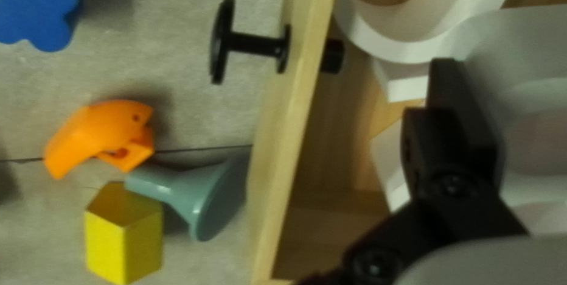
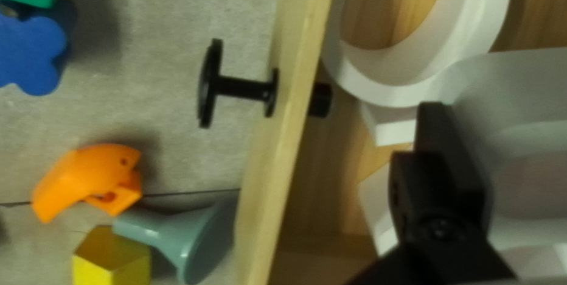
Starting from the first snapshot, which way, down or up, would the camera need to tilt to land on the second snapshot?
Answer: up
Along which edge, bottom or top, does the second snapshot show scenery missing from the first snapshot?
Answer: top
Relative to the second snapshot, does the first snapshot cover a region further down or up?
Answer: down
